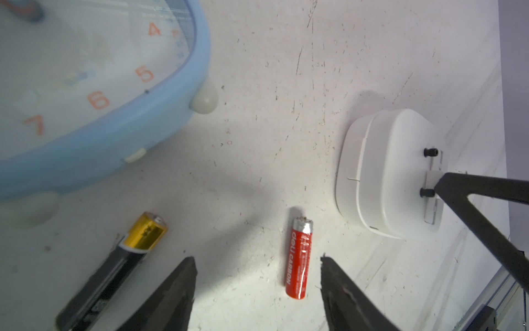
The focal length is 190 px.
- How far from the blue clock at column 114, row 137 is the white alarm at column 386, row 178? Round it.
- 14 centimeters
- would the red battery be more than 3.3 centimeters across
Return a boolean.
- false
